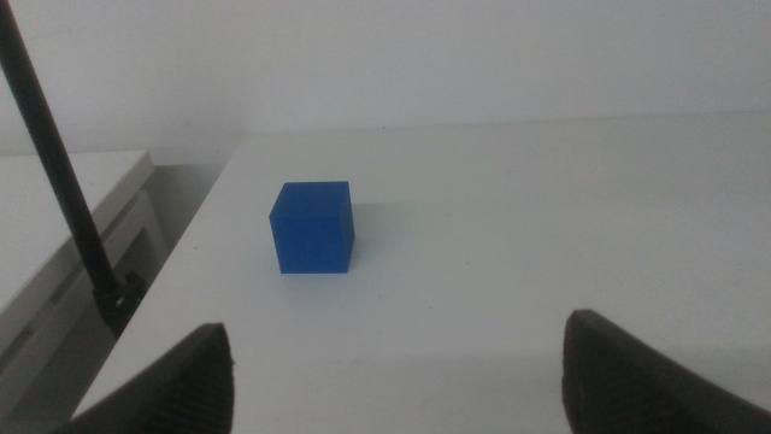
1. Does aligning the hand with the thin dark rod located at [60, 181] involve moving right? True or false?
false
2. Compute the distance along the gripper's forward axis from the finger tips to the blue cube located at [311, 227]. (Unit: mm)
About 242 mm along the axis.
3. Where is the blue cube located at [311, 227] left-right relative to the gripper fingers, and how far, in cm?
5.4 cm to the left to line up with the blue cube located at [311, 227].
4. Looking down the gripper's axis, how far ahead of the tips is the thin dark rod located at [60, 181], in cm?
About 29.7 cm, forward only.
